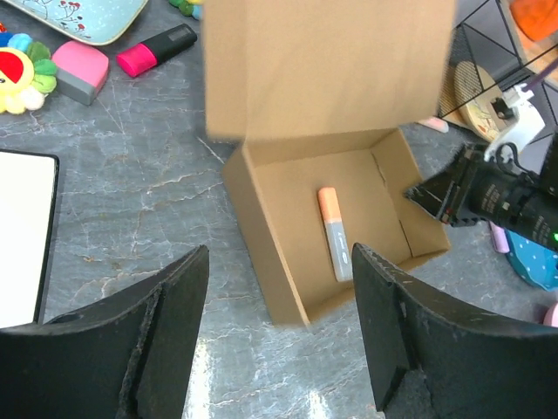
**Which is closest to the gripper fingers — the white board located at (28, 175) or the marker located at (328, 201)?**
The white board is nearest.

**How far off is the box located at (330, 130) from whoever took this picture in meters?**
Depth: 0.385 meters.

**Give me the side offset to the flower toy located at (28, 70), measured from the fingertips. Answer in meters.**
Looks like 0.214 meters left.

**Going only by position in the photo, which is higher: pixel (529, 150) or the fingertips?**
In the photo, pixel (529, 150) appears higher than the fingertips.

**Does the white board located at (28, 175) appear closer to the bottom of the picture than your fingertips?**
No.

